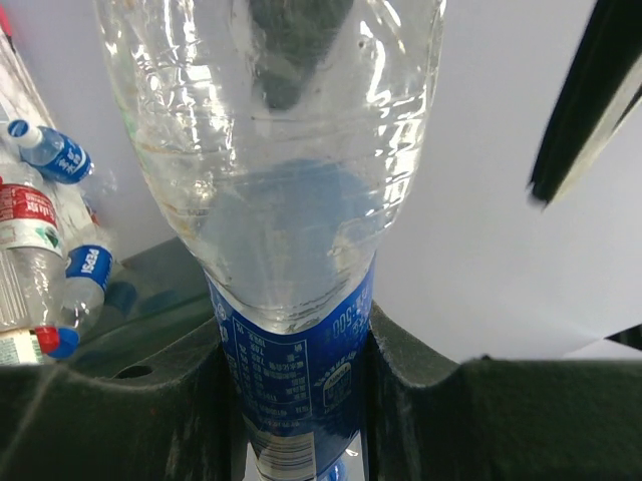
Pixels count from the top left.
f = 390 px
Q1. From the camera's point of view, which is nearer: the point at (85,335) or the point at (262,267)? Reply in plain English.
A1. Looks like the point at (262,267).

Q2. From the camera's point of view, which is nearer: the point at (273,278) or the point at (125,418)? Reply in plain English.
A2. Looks like the point at (125,418).

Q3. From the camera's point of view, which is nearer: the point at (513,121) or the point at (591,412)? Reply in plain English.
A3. Looks like the point at (591,412).

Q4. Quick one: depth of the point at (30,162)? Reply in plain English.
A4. 0.532 m from the camera.

